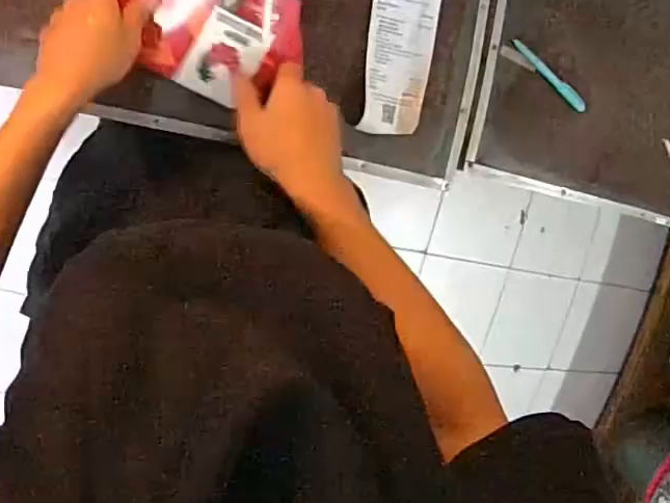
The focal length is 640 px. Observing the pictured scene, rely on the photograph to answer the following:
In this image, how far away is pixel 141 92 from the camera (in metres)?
0.621

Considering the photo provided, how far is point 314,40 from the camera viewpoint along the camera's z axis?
0.661m

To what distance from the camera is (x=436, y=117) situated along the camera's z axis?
727mm

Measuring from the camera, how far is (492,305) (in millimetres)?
1767

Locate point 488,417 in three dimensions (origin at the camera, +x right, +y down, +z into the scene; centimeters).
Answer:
(12.7, 12.9, 48.2)

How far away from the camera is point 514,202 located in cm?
174.0

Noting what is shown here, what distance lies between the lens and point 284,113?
0.536 metres

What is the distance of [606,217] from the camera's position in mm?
1808

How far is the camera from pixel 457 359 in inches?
19.18

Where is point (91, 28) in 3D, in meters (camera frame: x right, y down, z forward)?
(-0.189, -0.179, 0.459)

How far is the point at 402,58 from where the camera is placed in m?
0.694

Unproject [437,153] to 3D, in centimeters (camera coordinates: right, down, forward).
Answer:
(12.2, -10.8, 73.5)
